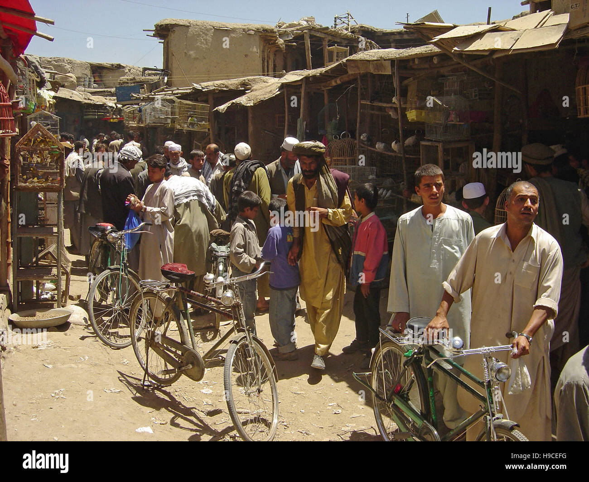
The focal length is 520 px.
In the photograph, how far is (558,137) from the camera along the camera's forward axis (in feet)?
23.2

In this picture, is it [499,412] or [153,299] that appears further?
[153,299]

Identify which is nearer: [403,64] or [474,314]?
[474,314]

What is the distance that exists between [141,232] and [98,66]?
3105 cm

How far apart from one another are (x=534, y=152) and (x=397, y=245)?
6.41 ft

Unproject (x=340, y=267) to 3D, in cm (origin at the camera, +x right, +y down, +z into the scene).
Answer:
(47, 27, 534)

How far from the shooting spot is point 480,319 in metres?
3.49

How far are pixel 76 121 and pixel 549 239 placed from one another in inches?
1147

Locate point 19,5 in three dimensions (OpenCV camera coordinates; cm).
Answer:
(-281, -240, 531)

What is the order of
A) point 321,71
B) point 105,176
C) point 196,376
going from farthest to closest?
point 321,71 → point 105,176 → point 196,376

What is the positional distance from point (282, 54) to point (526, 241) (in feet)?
77.0

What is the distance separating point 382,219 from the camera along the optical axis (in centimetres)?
822

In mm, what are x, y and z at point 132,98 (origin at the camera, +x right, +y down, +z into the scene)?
(-7660, -6730, 24562)

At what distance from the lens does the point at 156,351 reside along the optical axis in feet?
15.4

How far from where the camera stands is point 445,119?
24.2ft

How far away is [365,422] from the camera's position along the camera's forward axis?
4430 millimetres

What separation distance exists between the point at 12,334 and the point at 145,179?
333 centimetres

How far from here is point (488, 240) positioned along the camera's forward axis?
341 centimetres

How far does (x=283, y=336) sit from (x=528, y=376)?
2850 millimetres

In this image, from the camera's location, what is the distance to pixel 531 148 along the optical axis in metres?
5.01

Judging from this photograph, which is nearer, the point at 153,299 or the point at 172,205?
the point at 153,299

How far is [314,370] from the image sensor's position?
5.23m

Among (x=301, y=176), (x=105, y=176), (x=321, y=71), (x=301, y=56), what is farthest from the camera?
(x=301, y=56)
